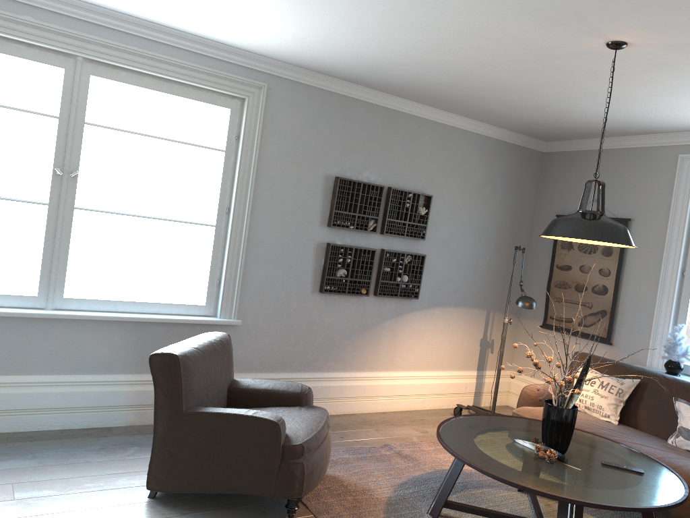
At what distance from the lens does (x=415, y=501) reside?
11.7ft

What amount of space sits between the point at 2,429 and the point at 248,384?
1573 mm

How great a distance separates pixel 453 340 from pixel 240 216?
2503 millimetres

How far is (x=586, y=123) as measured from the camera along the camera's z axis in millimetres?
5059

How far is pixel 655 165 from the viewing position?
5165 millimetres

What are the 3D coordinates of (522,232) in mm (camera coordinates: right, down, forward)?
(1825, -234, 6140)

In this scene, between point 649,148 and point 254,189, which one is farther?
point 649,148

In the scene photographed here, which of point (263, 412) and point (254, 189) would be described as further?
point (254, 189)

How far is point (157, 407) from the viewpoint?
3121 mm

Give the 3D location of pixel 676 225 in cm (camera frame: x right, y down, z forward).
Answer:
(274, -24, 494)

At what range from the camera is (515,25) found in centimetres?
316

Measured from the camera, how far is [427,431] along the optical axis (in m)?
4.97

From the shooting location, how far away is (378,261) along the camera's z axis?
5.21 m

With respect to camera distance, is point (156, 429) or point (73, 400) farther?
point (73, 400)

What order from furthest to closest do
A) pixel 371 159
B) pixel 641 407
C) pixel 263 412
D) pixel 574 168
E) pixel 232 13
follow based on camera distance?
pixel 574 168 → pixel 371 159 → pixel 641 407 → pixel 232 13 → pixel 263 412

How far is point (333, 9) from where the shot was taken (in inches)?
129

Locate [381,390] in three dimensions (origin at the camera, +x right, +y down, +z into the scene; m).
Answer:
(0.33, 1.21, 5.32)

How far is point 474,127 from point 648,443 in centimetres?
306

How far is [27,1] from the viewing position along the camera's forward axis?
3.62 m

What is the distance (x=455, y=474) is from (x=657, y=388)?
1944 millimetres

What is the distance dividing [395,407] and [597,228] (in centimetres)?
294

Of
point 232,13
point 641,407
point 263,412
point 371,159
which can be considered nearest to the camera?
point 263,412

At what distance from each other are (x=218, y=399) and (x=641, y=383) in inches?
122
